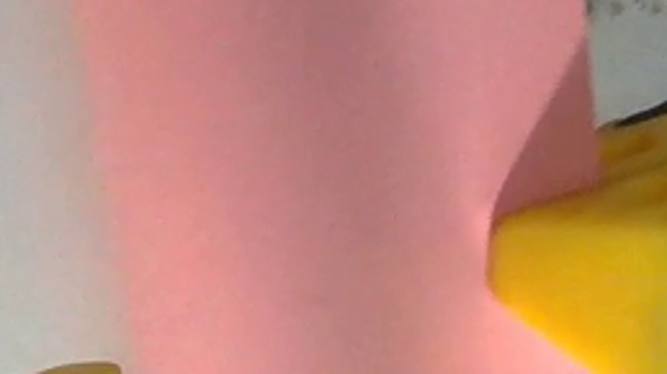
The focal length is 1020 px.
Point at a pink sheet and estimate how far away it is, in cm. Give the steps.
Pixel: (310, 308)
Opposite edges: (103, 142), (588, 100)
Size in the image = sqrt((588 - 103)^2 + (142 - 100)^2) = 487 px
Actual size ≈ 8.0 cm
Depth = focal length * actual size / size in the image = 1020 * 8.0 / 487 = 16.8 cm
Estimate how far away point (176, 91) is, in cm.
14.9
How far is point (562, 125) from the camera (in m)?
0.173
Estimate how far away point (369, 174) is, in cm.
16.1
